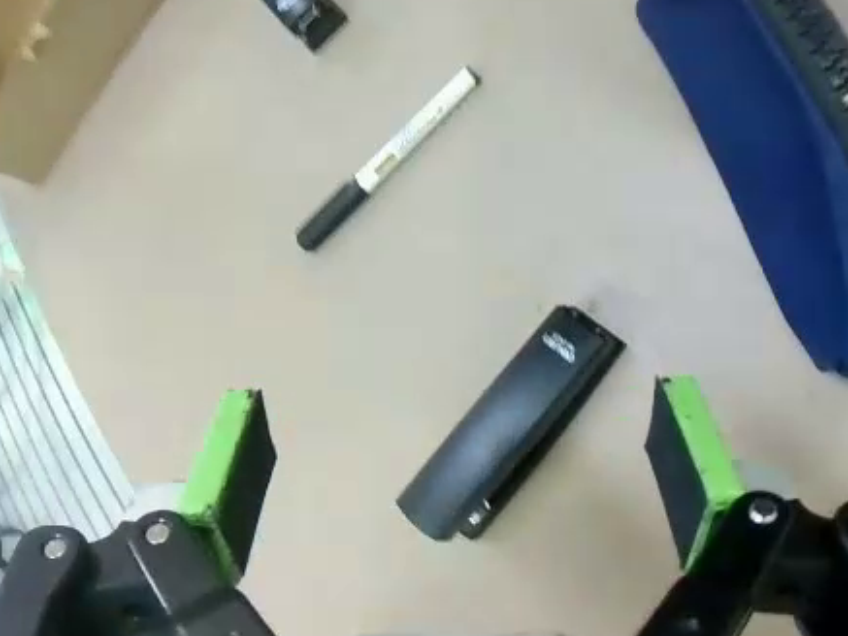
Say the depth of the stapler located at x=507, y=421.
Options: 15 cm | 28 cm
Answer: 28 cm
From end to end, how long is the stapler located at x=507, y=421?
Options: 22 cm | 12 cm | 6 cm
Answer: 12 cm
